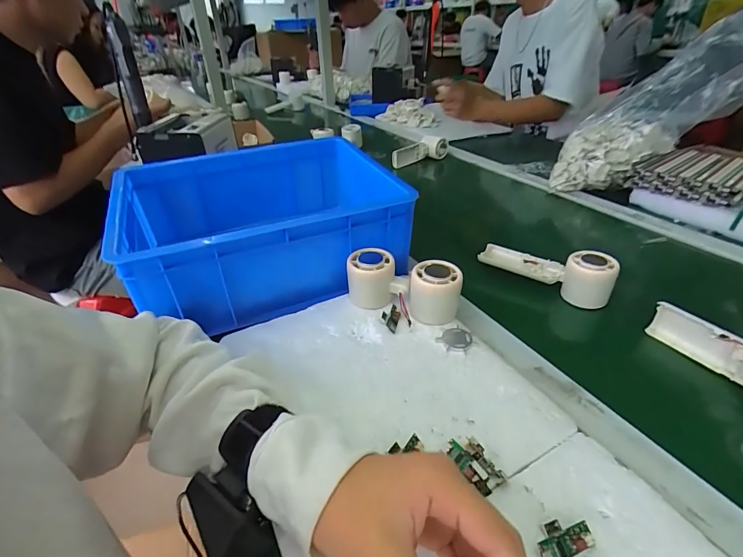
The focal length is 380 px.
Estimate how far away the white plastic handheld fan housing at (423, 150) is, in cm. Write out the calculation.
Opposite edges: (391, 157), (448, 144)
Physical size ≈ 14.9 cm
Size in pixels = √((448 - 391)² + (157 - 144)²) = 58 px
Depth = focal length × physical size / size in pixels = 380 × 14.9 / 58 = 97.6 cm
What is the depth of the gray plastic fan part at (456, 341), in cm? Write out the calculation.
Opposite edges: (435, 340), (473, 340)
Physical size ≈ 4.0 cm
Size in pixels = 473 - 435 = 38 px
Depth = focal length × physical size / size in pixels = 380 × 4.0 / 38 = 40.0 cm
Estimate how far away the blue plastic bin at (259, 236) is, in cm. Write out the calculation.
Opposite edges: (102, 256), (415, 206)
Physical size ≈ 42.9 cm
Size in pixels = √((415 - 102)² + (256 - 206)²) = 317 px
Depth = focal length × physical size / size in pixels = 380 × 42.9 / 317 = 51.4 cm
